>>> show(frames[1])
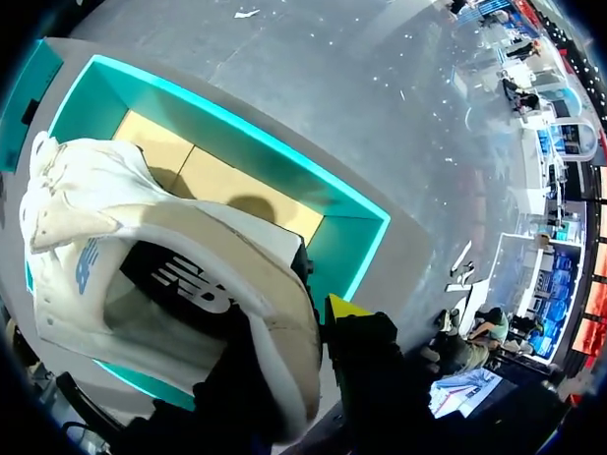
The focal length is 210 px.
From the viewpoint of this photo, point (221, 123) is 0.14 meters away.
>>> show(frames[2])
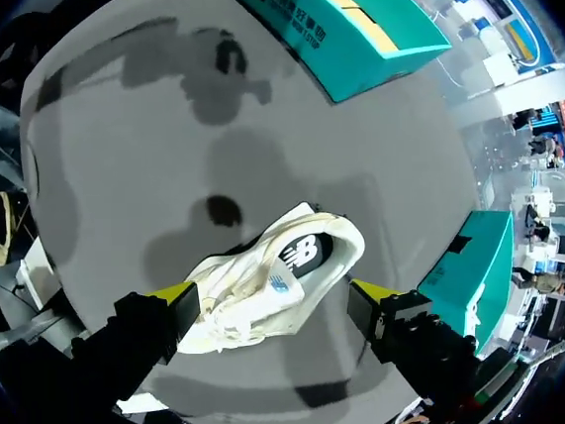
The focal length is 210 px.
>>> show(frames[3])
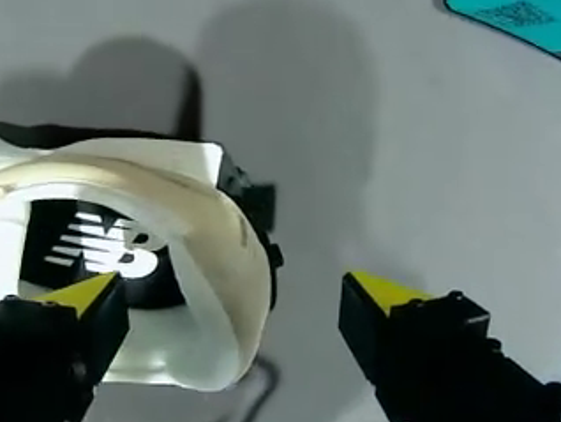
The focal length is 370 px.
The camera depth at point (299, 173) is 0.21 meters.
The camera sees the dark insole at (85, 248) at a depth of 0.15 meters.
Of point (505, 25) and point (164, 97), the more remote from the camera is point (505, 25).
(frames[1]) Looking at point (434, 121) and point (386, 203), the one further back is point (434, 121).
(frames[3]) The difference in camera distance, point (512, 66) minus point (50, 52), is 0.08 meters.
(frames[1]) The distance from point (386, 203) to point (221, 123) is 0.30 meters.
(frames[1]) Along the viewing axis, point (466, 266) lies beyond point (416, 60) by 0.37 meters.
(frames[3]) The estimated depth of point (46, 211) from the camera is 0.14 meters.
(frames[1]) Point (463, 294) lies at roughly 1.83 meters from the camera.
